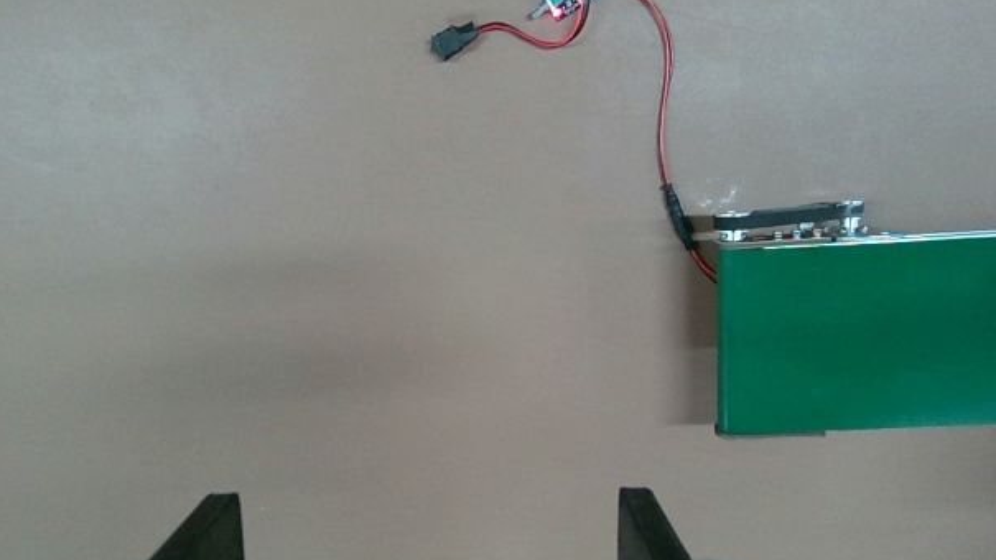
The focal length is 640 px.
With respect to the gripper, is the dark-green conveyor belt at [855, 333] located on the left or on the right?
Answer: right
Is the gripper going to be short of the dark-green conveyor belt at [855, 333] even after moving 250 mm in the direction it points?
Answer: yes
